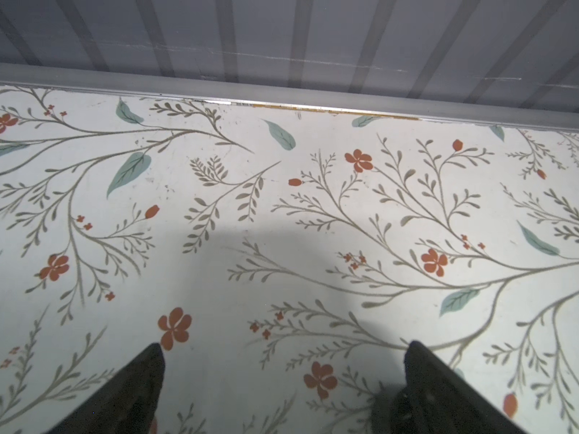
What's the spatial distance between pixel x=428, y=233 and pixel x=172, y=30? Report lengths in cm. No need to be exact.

roughly 23 cm

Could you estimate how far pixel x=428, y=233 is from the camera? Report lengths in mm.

roughly 154 mm

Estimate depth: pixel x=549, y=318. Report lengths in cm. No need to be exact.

roughly 14 cm

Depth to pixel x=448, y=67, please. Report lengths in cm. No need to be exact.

roughly 21 cm

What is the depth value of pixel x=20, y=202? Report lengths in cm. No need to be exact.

roughly 14 cm

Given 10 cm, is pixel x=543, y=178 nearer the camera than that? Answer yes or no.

no

